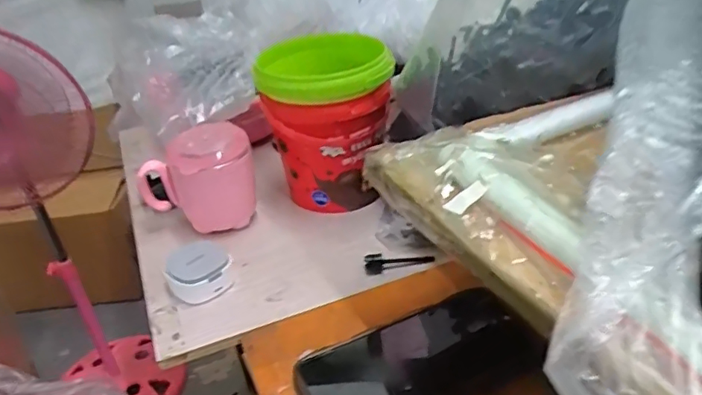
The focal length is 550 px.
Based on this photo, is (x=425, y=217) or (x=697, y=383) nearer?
(x=697, y=383)

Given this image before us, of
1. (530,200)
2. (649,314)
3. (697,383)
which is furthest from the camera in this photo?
(530,200)

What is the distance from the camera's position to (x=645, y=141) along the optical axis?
20.9 cm

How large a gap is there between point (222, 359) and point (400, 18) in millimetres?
991

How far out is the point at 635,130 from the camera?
0.695ft

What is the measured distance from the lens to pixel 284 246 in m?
0.546

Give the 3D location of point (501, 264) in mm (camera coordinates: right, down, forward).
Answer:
(74, 33, 272)

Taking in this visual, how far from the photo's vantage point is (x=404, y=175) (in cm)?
34.9

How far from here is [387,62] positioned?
1.713 ft

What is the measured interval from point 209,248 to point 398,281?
0.568ft

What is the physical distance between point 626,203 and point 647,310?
44mm

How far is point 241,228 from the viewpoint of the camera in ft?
1.871

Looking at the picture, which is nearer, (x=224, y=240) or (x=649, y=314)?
(x=649, y=314)

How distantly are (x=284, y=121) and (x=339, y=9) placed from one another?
10.08 inches

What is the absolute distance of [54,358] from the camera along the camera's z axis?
143.1 centimetres

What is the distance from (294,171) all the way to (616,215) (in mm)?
397

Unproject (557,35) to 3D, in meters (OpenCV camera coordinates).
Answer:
(0.174, -0.137, 0.468)

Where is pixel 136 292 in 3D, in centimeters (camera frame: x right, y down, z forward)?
(-62.0, 27.4, 159.9)

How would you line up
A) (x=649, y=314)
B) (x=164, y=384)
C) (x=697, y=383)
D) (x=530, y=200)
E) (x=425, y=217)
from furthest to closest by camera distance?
1. (x=164, y=384)
2. (x=425, y=217)
3. (x=530, y=200)
4. (x=649, y=314)
5. (x=697, y=383)

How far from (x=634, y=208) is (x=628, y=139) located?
2.7 centimetres

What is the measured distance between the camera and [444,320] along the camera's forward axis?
57.8cm

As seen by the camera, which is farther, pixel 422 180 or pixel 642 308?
pixel 422 180

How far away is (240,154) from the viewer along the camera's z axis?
1.729ft
